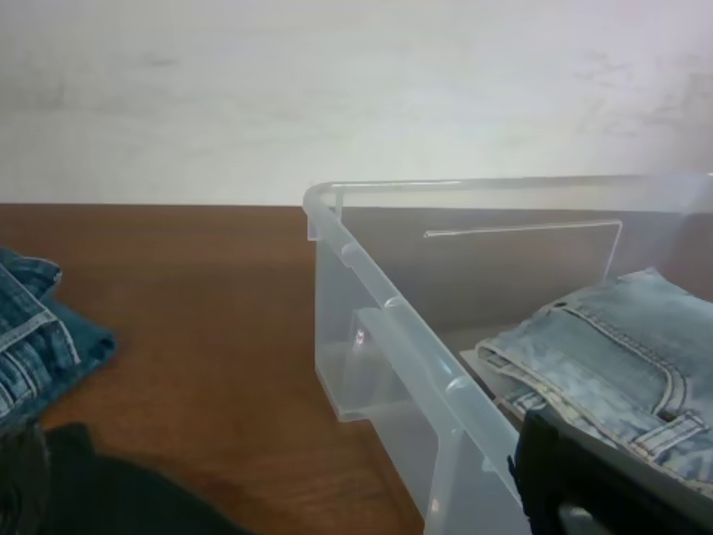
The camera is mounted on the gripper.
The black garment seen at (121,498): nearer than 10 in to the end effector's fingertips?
yep
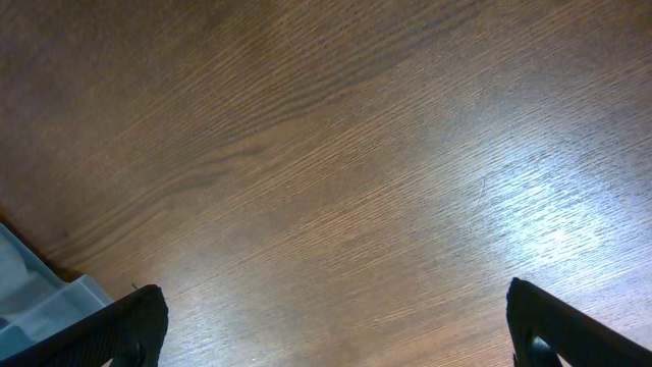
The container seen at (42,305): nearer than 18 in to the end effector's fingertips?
yep
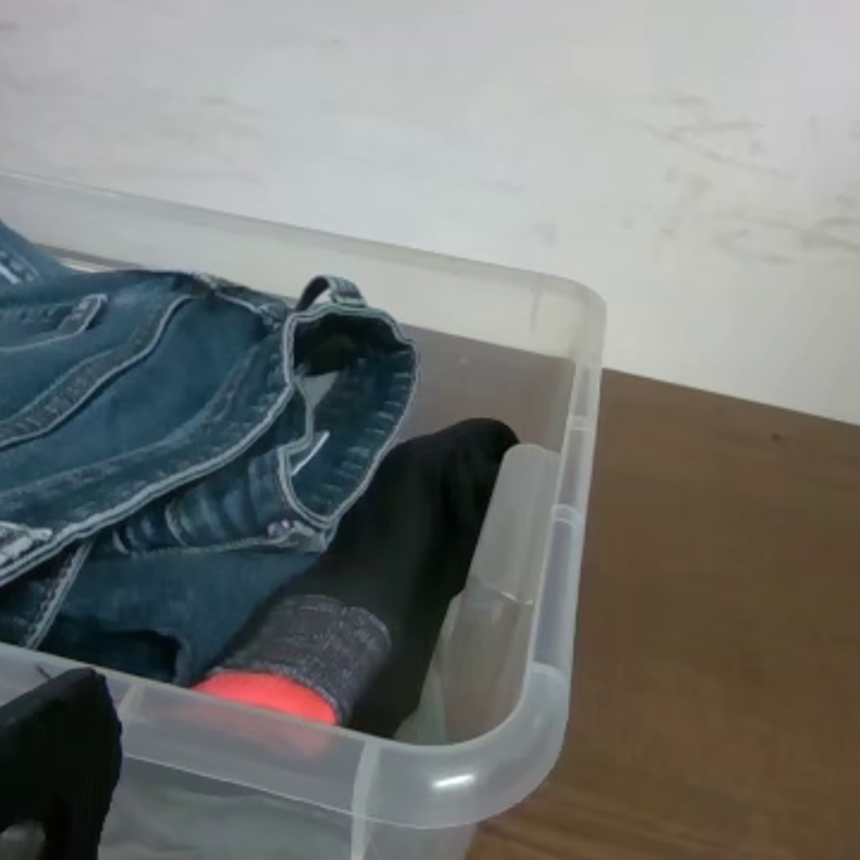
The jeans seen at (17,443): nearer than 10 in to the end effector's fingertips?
yep
